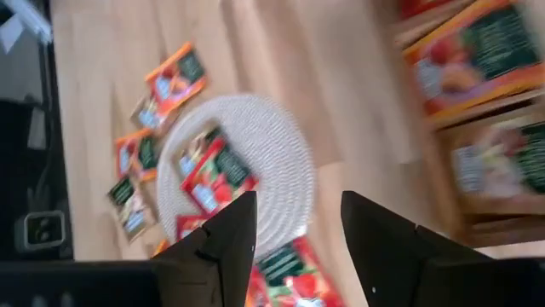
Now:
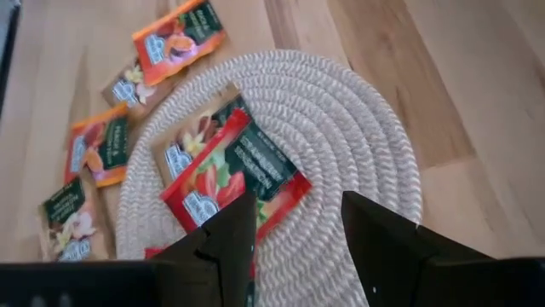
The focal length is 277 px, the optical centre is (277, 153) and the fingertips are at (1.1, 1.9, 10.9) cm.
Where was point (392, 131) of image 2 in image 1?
[301, 148]
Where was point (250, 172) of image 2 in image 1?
[228, 172]
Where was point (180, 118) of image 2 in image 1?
[185, 138]
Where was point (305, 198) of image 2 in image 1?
[256, 185]
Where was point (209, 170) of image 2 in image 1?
[206, 171]
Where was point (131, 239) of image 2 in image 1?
[166, 211]
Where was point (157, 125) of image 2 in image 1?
[172, 143]
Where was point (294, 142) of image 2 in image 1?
[250, 154]
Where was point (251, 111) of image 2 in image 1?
[225, 135]
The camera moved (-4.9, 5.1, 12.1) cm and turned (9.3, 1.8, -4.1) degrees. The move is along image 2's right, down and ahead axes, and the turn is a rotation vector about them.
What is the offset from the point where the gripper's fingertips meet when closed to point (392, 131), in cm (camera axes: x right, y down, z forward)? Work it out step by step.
Match in image 1: (301, 148)
Lens distortion: small
Without the rotation = (301, 148) rotated by (-9.3, -1.8, 4.1) degrees = (291, 195)
Shift in x = 291 − 392 = -101 px
Pixels from centre = 291 − 277 = 14 px
Depth = (focal length × move right − pixels from centre × move ahead) / shift = (277 × (-4.9) − 14 × 12.1) / (-101) = (-1357.3 − 169.4) / (-101) = -1526.7 / (-101) = 15.1 cm
Right of the camera = (x − centre x) × depth / focal length = (392 − 277) × 15.1 / 277 = 6.3 cm
Down from the camera = (y − centre y) × depth / focal length = (131 − 153) × 15.1 / 277 = -1.2 cm
Offset = (right, down, depth) − fingertips = (6.3, -1.2, 15.1) − (1.1, 1.9, 10.9) = (5.2, -3.1, 4.2) cm
If I closed now, would that point be between the fingertips? no
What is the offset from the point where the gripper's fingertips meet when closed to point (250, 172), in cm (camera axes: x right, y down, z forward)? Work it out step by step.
Match in image 1: (228, 172)
Lens distortion: small
Without the rotation = (228, 172) rotated by (-9.3, -1.8, 4.1) degrees = (215, 214)
Shift in y = 214 − 172 = 42 px
Pixels from centre = 214 − 153 = 61 px
Depth = (focal length × move down − pixels from centre × move ahead) / shift = (277 × 5.1 − 61 × 12.1) / 42 = (1412.7 − 738.1) / 42 = 674.6 / 42 = 16.1 cm
Right of the camera = (x − centre x) × depth / focal length = (250 − 277) × 16.1 / 277 = -1.6 cm
Down from the camera = (y − centre y) × depth / focal length = (172 − 153) × 16.1 / 277 = 1.1 cm
Offset = (right, down, depth) − fingertips = (-1.6, 1.1, 16.1) − (1.1, 1.9, 10.9) = (-2.7, -0.8, 5.2) cm
If I closed now, would that point be between the fingertips? no
